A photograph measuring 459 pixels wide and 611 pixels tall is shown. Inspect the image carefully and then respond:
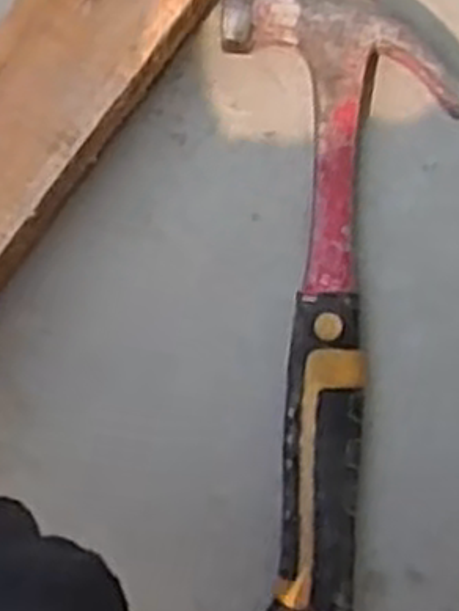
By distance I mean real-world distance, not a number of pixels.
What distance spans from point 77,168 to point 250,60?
0.318 feet

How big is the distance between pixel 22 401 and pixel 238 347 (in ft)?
0.314

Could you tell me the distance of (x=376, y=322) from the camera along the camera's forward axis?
0.494 m

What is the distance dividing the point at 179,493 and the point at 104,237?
0.116m

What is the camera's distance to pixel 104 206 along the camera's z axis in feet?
1.608

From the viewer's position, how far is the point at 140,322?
49.7 cm

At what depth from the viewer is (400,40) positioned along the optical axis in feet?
1.532

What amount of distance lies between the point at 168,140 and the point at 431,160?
0.112 metres

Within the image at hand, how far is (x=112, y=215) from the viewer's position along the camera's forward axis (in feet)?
1.609

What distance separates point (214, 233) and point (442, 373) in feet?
0.378

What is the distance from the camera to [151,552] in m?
0.502

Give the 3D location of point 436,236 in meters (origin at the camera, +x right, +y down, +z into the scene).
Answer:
(0.088, -0.029, 0.492)

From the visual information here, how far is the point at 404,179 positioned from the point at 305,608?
0.183 m

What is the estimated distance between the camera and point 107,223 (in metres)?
0.491

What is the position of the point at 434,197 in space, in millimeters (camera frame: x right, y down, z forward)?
(87, -46, 491)

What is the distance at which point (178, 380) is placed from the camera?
50.0cm

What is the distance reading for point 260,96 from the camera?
1.612 feet

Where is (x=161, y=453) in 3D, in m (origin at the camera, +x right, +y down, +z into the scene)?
(-0.030, 0.064, 0.502)
